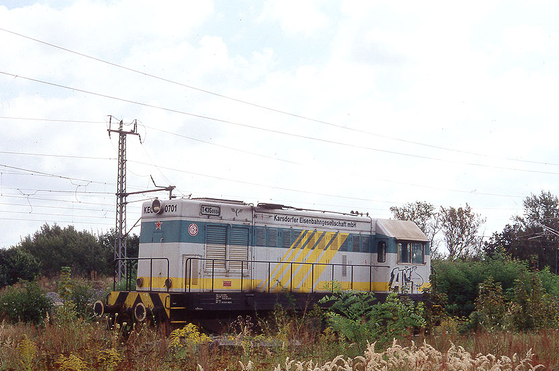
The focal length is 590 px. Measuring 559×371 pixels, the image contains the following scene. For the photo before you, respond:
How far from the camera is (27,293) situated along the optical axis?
20734 mm

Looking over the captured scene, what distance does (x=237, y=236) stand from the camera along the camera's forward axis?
55.0 feet

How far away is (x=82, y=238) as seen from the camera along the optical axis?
5694 centimetres

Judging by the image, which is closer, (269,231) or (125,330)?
(125,330)

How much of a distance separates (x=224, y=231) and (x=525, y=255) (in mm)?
43201

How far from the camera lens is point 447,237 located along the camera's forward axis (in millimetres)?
53309

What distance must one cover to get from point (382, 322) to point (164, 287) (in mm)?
5942

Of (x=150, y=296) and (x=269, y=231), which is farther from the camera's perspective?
(x=269, y=231)

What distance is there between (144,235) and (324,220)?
557 cm

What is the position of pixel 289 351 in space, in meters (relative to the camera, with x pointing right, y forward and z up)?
(0.16, 9.40, -2.63)

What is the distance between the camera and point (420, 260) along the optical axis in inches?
785

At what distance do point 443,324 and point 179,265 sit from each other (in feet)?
22.5

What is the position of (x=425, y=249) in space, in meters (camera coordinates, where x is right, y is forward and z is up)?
(4.97, 20.15, -2.20)

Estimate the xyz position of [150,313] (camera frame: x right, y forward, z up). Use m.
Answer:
(-3.10, 14.26, -3.06)

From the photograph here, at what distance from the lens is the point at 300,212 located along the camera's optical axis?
18246mm

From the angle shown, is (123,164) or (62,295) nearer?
(62,295)

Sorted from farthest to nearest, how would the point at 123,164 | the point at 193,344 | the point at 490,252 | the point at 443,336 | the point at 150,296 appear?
the point at 490,252
the point at 123,164
the point at 150,296
the point at 443,336
the point at 193,344

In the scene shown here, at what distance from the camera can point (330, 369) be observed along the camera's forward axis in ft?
20.3

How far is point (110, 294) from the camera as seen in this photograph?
15754 mm

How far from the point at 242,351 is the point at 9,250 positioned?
43072mm

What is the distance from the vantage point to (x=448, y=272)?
22.5 m

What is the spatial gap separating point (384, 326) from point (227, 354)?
4694 mm

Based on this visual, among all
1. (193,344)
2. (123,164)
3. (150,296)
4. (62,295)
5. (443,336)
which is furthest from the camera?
(123,164)
